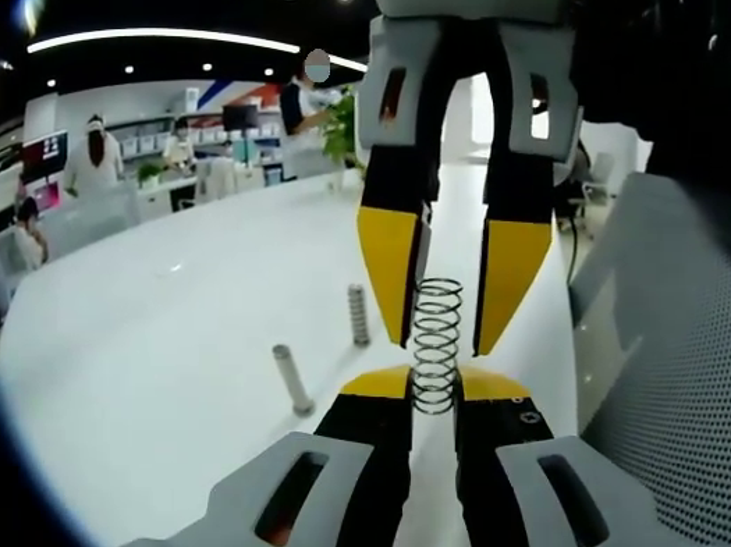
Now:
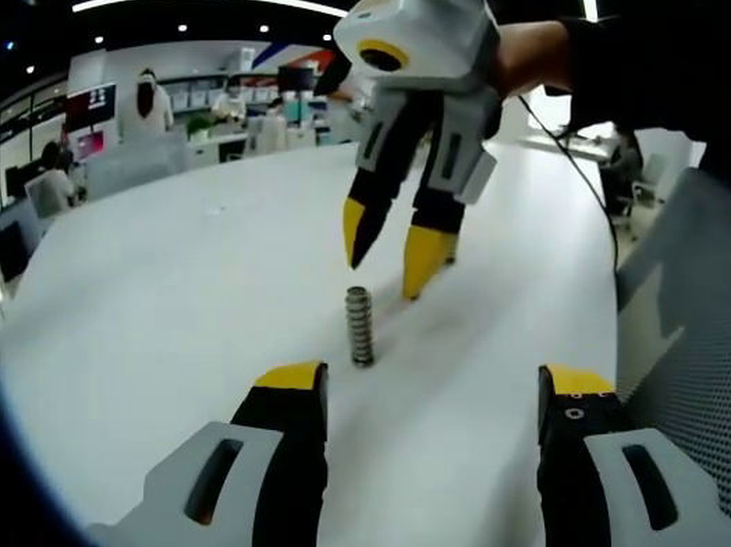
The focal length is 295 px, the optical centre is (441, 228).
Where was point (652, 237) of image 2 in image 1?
[603, 241]
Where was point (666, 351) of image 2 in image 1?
[625, 364]
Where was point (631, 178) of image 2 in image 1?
[580, 179]
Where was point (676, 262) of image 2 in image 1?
[627, 271]
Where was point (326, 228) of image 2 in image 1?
[275, 279]
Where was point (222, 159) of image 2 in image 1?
[174, 206]
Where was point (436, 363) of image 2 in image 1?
hidden
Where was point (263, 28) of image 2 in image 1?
[207, 66]
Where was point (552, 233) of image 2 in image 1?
hidden
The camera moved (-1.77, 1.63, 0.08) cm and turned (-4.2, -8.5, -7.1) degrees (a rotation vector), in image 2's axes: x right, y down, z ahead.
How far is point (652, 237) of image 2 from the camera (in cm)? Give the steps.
Match in image 1: (603, 241)
Lens distortion: too large to triangulate
Depth by eye: about 28.2 cm
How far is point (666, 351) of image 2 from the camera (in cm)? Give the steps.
Match in image 1: (625, 364)
Lens distortion: too large to triangulate
Depth by eye: about 17.1 cm
